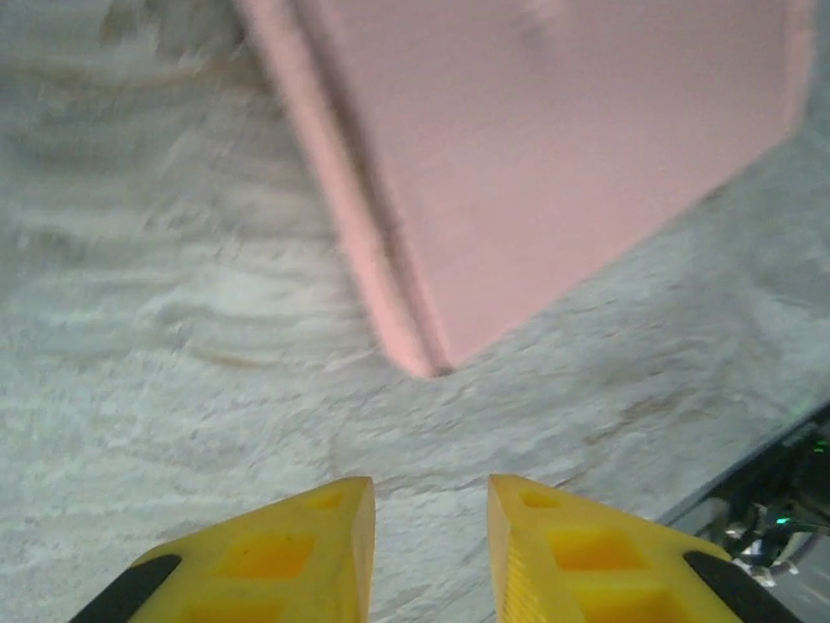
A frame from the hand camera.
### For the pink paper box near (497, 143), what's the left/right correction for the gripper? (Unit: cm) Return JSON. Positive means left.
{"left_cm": -1.8}

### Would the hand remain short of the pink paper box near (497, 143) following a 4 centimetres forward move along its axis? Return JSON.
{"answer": true}

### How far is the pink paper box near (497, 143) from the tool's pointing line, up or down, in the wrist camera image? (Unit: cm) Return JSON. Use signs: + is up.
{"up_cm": 5.4}

